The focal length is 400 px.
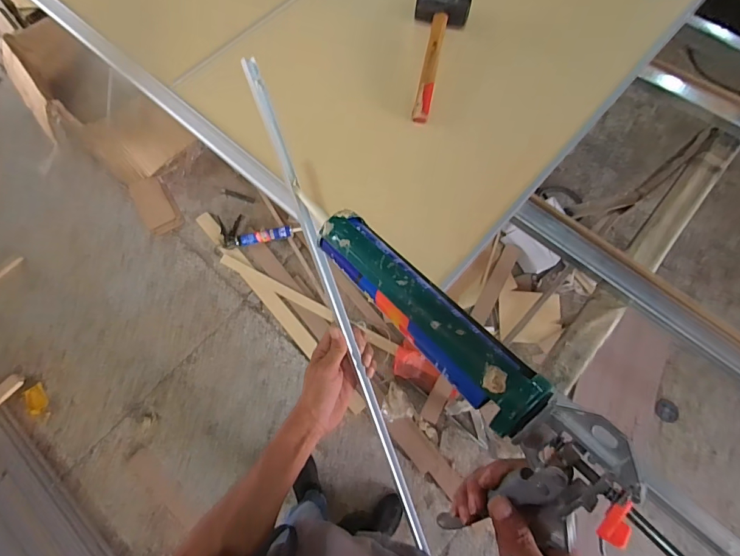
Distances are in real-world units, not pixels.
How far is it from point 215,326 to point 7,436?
75.8 centimetres

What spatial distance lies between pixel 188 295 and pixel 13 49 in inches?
47.63

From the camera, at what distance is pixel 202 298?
5.423ft

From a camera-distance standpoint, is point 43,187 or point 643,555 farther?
point 43,187

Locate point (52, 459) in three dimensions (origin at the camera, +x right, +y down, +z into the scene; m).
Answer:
(-1.176, 0.671, 1.413)

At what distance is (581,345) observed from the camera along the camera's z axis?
76.7 centimetres

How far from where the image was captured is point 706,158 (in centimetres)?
96.7

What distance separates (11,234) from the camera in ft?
5.74

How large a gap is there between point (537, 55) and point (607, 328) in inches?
22.02

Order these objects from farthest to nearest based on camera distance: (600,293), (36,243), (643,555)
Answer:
1. (36,243)
2. (643,555)
3. (600,293)

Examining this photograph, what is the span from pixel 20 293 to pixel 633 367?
2539 mm

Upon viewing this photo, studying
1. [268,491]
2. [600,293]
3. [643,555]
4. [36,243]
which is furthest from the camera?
[36,243]

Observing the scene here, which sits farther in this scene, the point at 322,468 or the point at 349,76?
the point at 322,468

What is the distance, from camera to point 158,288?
1.65 metres

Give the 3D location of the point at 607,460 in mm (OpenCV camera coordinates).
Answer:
(155, 120, 269)

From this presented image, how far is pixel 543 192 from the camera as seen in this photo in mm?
2004

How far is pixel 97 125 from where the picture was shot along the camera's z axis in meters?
1.66

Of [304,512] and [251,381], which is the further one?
[251,381]

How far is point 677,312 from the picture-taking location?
77.0 centimetres

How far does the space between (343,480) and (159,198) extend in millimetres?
1444

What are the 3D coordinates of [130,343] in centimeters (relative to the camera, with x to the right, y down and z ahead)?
(-95.9, 26.4, 155.5)

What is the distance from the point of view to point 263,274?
5.674 ft

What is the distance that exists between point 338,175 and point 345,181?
23mm
